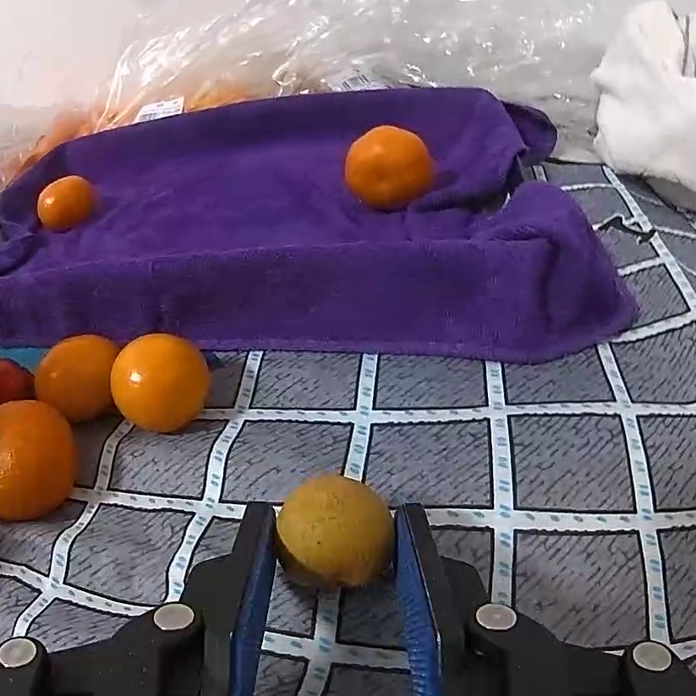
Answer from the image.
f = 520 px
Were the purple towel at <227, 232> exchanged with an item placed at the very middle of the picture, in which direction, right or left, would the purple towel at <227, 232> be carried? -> right
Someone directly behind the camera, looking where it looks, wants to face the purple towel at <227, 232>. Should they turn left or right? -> left
